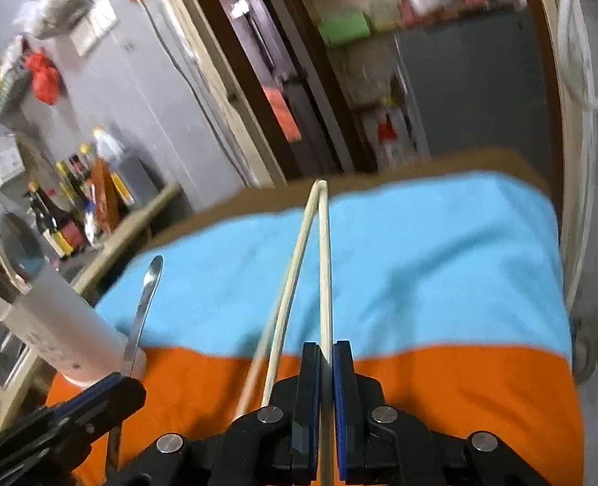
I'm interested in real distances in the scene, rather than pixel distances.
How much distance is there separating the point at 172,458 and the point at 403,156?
1.62 m

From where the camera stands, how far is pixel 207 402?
7.99 inches

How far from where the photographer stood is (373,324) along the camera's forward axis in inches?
7.88

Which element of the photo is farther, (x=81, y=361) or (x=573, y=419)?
(x=81, y=361)

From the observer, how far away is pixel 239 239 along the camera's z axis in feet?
1.06

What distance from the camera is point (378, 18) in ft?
4.65

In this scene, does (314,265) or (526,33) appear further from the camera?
(526,33)

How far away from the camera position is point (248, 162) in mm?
737

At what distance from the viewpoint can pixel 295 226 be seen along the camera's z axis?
11.90 inches

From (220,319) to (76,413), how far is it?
0.16 m

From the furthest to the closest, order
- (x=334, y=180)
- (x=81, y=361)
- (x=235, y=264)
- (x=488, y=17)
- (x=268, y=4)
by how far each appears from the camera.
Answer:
(x=268, y=4), (x=488, y=17), (x=334, y=180), (x=235, y=264), (x=81, y=361)

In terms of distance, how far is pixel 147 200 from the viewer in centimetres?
76.8

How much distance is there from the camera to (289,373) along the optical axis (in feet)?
0.64

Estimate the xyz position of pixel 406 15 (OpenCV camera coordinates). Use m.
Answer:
(0.475, -1.086, 1.181)

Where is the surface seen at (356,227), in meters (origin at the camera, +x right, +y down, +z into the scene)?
(0.047, -0.013, 0.262)

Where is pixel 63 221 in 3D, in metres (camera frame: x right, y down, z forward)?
(-0.690, -0.078, 0.760)

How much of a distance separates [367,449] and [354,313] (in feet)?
0.48

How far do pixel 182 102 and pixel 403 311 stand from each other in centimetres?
68.0

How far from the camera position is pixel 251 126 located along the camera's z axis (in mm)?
699

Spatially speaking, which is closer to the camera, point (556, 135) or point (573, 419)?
point (573, 419)

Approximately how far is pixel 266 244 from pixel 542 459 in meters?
0.27

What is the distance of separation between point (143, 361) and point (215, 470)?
246 millimetres

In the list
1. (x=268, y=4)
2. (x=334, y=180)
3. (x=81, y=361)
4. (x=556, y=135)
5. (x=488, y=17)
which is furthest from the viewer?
(x=268, y=4)
